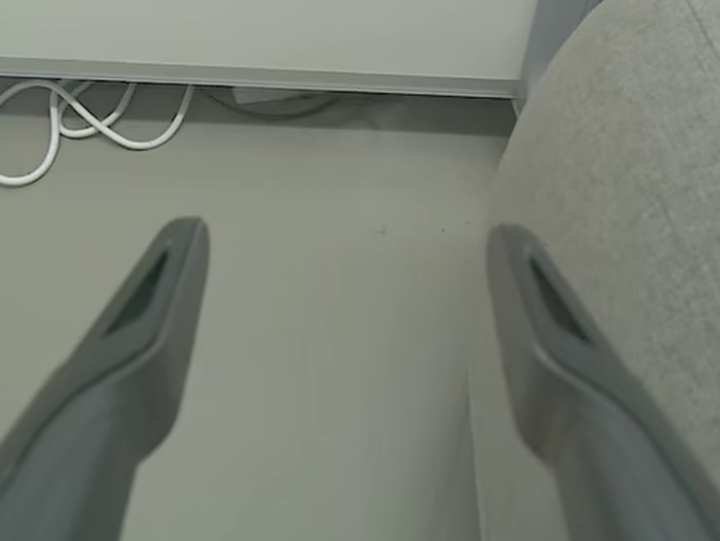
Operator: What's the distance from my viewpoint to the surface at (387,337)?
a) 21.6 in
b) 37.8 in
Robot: a)
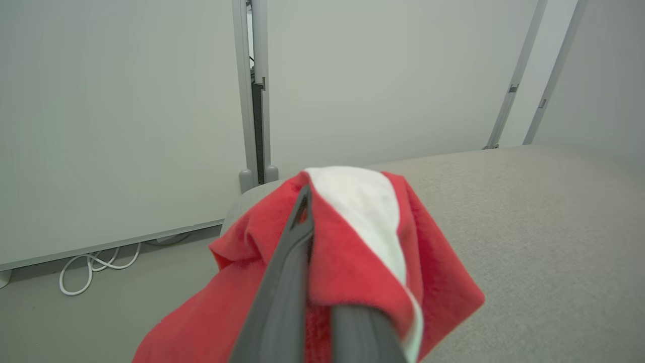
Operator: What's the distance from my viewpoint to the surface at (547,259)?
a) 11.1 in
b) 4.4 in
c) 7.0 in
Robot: a)
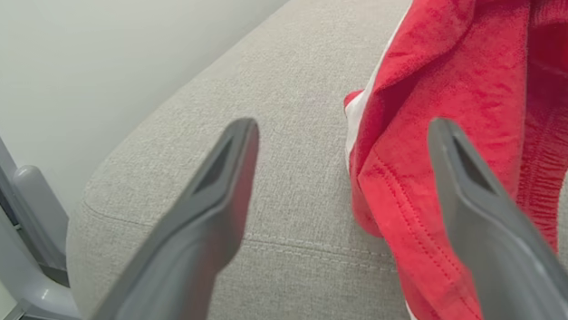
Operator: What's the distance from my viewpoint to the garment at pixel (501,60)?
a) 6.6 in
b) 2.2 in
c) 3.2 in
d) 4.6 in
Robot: a)
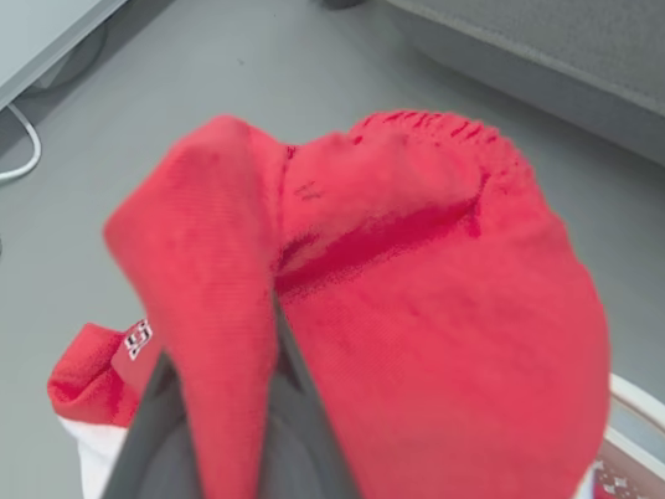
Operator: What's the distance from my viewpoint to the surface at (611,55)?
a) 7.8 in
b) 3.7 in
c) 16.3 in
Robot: c)
